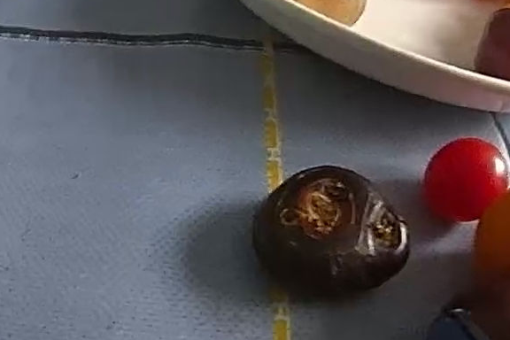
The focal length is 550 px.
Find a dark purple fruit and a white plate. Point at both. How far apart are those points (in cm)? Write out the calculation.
Dark purple fruit: at (327, 233), depth ≈ 15.7 cm
White plate: at (415, 37), depth ≈ 25.6 cm
Difference in the image plane ≈ 11.0 cm
Depth difference = 25.6 - 15.7 = 9.9 cm
Total distance = √(difference in the image plane² + depth difference²) = √(11.0² + 9.9²) = 14.8 cm
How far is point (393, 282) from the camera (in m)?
0.170
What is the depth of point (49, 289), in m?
0.159
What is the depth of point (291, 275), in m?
0.158
